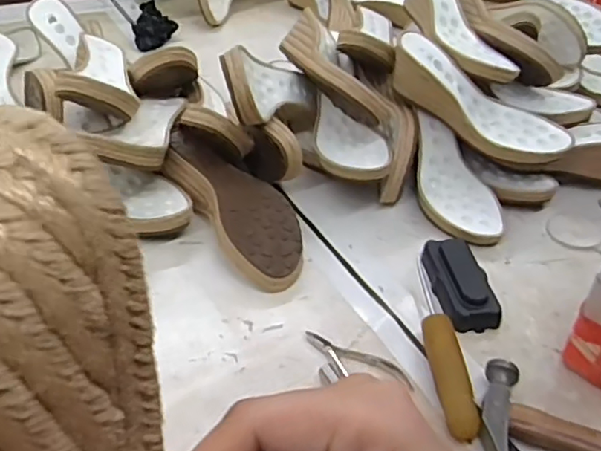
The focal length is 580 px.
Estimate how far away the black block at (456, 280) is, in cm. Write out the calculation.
Edge pixels: (439, 240), (481, 333)
Real size ~ 10.0 cm
Apparent size = sqrt((481 - 439)**2 + (333 - 240)**2) = 102 px
Depth = focal length * real size / apparent size = 580 * 10.0 / 102 = 56.9 cm
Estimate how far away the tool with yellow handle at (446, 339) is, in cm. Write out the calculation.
Edge pixels: (420, 256), (472, 443)
Real size ~ 17.2 cm
Apparent size = sqrt((472 - 420)**2 + (443 - 256)**2) = 194 px
Depth = focal length * real size / apparent size = 580 * 17.2 / 194 = 51.4 cm
